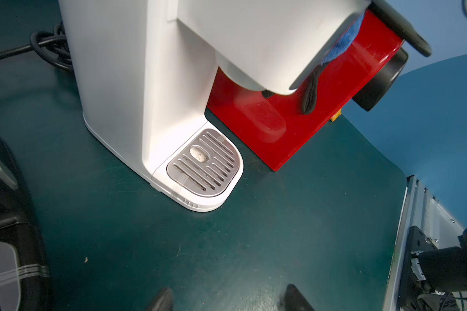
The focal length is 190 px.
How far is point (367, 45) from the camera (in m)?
0.180
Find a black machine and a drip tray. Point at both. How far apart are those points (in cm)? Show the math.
Black machine: at (5, 273), depth ≈ 13.0 cm
Drip tray: at (204, 168), depth ≈ 22.5 cm
Difference in the image plane ≈ 14.3 cm
Depth difference = 22.5 − 13.0 = 9.5 cm
Straight-line distance = √(difference in the image plane² + depth difference²) = √(14.3² + 9.5²) = 17.2 cm
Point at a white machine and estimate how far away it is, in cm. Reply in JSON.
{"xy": [150, 48], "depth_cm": 11.9}
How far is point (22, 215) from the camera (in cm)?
14.6
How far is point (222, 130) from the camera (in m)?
0.293
